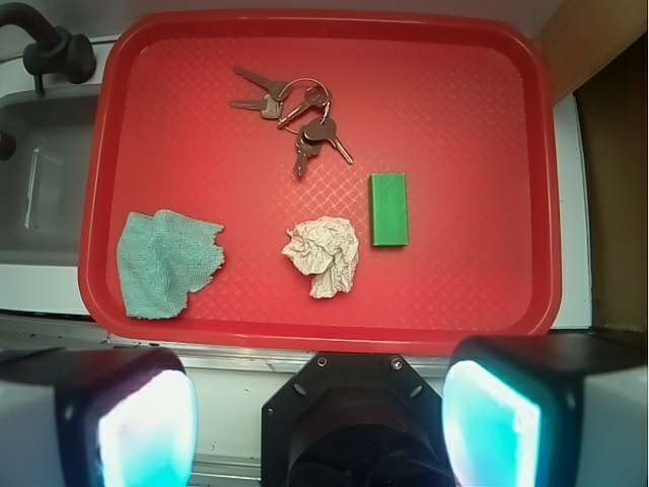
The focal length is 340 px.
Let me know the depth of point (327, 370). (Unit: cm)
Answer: 27.2 centimetres
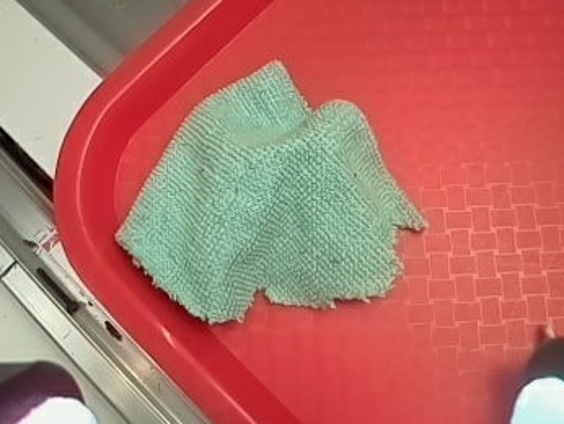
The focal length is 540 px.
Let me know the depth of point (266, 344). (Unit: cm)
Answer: 19.5 centimetres
